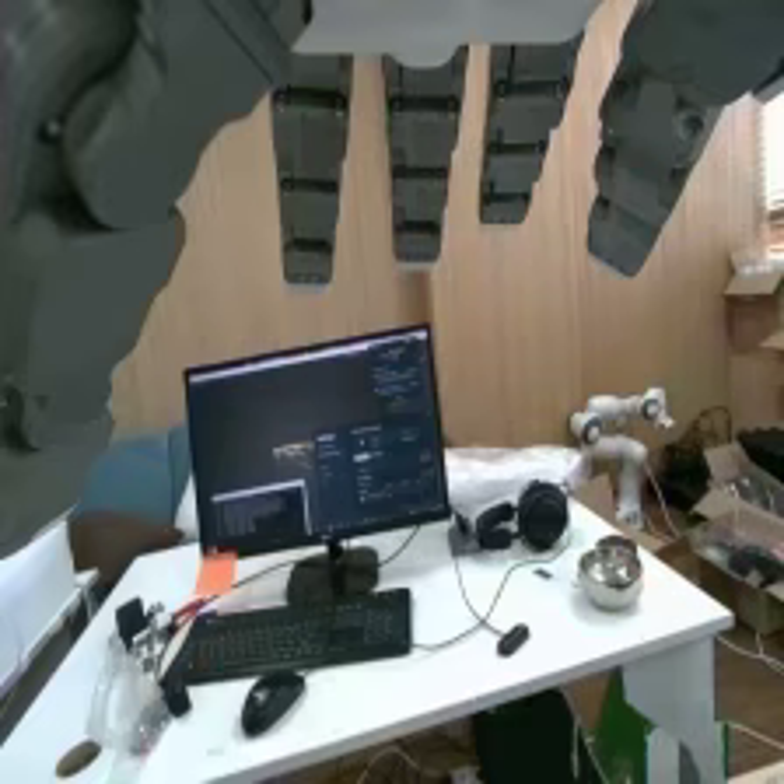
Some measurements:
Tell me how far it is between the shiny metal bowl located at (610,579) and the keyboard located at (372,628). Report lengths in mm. 427 millimetres
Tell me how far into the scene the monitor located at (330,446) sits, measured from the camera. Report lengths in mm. 1023 millimetres
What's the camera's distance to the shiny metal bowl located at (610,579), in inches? 33.1 inches
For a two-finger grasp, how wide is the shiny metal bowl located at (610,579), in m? 0.107 metres
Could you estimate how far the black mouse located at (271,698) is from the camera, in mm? 707 millimetres
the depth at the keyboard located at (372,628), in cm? 86.3 centimetres
